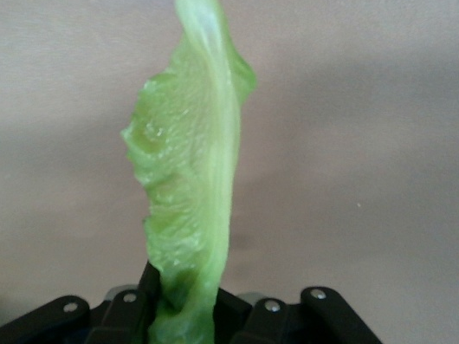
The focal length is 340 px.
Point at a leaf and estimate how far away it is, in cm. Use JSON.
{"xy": [193, 177], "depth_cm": 11.5}
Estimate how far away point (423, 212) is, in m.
0.182
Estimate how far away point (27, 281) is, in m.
0.223
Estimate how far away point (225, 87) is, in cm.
10.8
